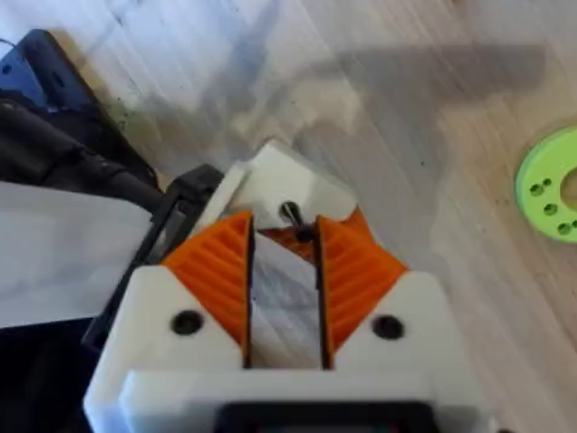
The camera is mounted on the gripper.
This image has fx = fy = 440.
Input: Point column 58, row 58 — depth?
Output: Roughly 374 mm.
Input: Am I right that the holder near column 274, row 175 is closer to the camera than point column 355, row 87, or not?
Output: yep
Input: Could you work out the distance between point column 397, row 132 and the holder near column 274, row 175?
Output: Roughly 188 mm in a straight line.
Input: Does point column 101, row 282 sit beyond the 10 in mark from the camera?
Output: nope
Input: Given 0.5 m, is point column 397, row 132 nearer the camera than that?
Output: yep
